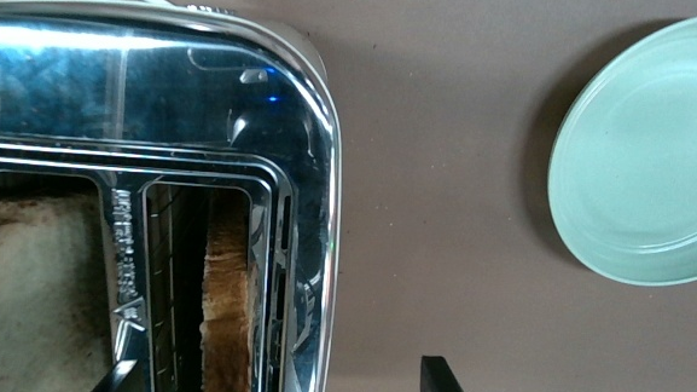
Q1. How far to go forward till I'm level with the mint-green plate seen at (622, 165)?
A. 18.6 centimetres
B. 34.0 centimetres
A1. A.

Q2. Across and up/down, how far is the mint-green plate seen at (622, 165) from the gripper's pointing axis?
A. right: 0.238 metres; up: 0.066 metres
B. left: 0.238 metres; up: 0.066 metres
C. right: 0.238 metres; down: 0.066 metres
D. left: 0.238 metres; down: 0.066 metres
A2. A.

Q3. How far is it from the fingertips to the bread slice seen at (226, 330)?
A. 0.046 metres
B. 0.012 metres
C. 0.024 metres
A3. C.

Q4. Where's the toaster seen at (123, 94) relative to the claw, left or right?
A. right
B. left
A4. B.

